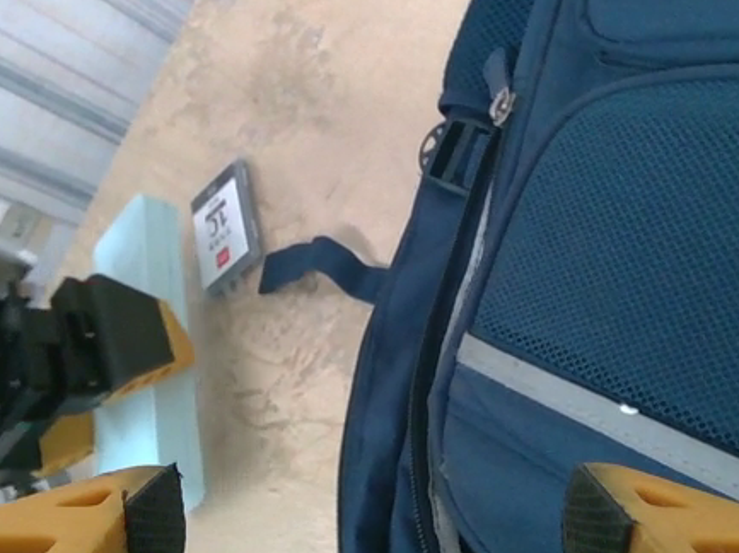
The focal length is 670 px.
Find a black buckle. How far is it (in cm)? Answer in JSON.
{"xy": [453, 145], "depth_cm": 27.7}
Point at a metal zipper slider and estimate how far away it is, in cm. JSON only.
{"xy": [492, 65], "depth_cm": 26.1}
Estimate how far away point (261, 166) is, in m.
0.442
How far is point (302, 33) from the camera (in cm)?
46.2
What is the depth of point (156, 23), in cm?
63.2
